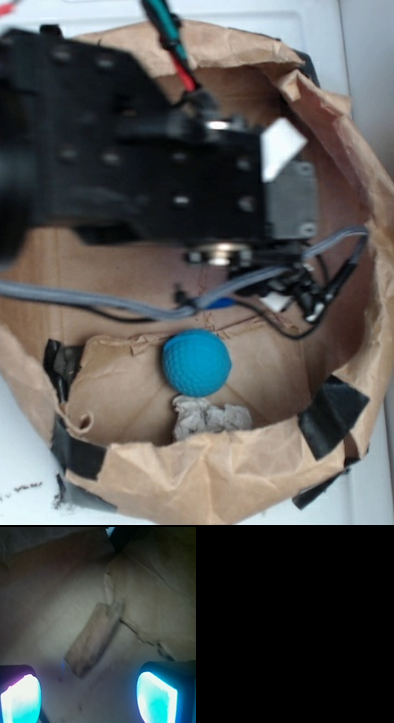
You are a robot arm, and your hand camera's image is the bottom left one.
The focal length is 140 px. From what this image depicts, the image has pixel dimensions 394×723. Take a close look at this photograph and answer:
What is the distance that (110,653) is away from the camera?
114mm

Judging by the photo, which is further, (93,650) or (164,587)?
(164,587)

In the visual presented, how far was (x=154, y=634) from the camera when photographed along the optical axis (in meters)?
0.119

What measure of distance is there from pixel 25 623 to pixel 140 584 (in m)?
0.107

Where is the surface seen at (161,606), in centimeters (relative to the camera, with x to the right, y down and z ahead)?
(5.7, -1.7, 12.4)

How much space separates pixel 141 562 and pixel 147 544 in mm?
16

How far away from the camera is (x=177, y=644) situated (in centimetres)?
11.9

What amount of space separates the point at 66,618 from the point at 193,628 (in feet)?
0.373

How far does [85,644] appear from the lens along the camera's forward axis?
9.6cm

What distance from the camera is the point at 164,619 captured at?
122 mm

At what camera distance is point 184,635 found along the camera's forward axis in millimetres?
121

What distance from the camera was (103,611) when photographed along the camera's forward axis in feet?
0.319

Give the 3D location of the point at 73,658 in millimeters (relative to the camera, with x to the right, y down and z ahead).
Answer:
(-18, 25, 99)

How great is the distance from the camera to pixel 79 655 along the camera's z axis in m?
0.097

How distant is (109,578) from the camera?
0.121 metres

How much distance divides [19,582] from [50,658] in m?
0.066

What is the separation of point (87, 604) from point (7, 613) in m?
0.066

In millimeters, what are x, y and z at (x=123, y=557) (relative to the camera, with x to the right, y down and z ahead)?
(24, -62, 124)

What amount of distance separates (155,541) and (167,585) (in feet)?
0.130
